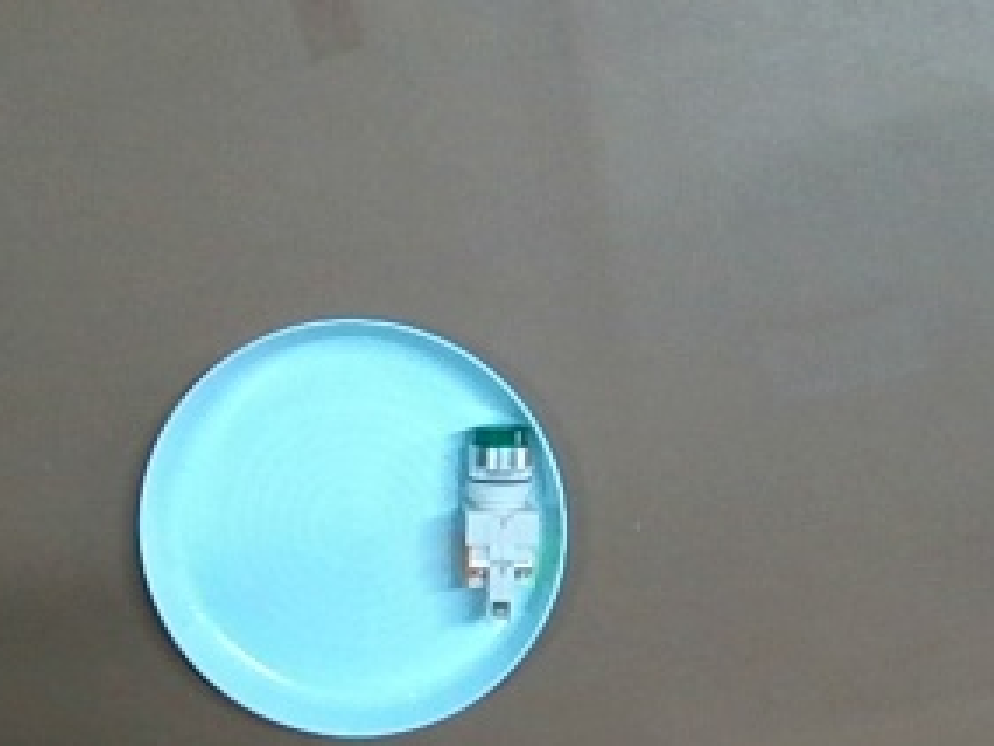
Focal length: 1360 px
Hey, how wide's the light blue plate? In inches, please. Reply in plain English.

It measures about 7.3 in.

